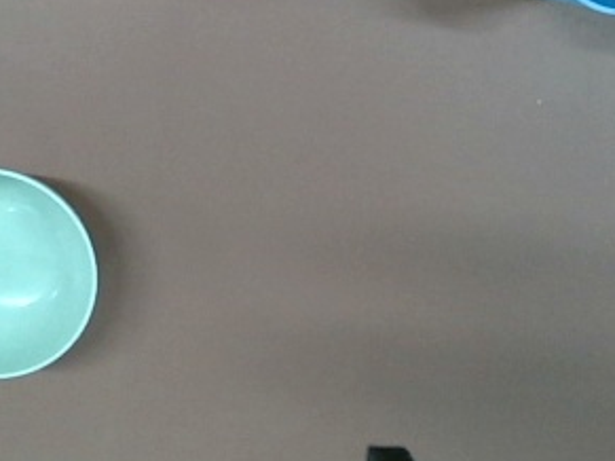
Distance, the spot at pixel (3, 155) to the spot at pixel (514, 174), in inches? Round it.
My estimate is 13 inches.
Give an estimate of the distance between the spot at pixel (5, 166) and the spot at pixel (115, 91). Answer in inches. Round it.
roughly 4 inches
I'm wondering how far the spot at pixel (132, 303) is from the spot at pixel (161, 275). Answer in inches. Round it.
The distance is about 1 inch.
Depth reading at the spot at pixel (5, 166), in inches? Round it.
It's about 20 inches away.
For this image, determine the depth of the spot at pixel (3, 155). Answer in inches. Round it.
It's roughly 20 inches from the lens.
